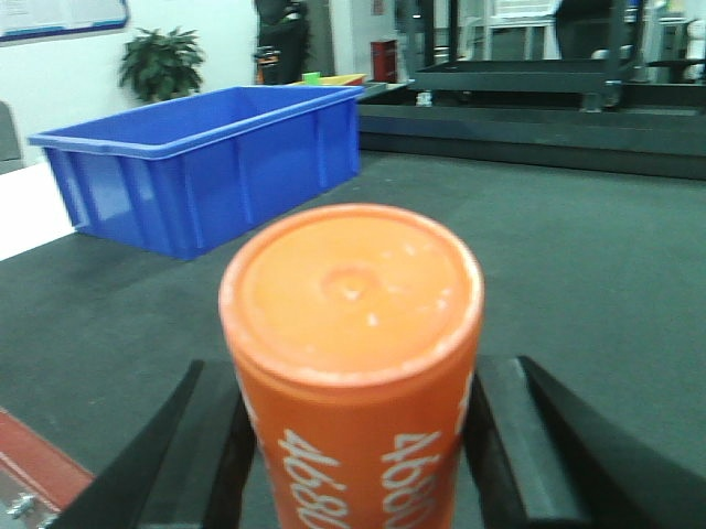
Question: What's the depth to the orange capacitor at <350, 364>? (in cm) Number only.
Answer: 8.3

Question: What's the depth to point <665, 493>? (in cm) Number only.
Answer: 6.6

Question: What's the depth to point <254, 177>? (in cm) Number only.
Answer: 87.6

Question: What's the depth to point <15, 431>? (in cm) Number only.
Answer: 49.6

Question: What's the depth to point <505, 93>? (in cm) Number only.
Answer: 186.7

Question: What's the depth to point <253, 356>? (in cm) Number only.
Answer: 8.5

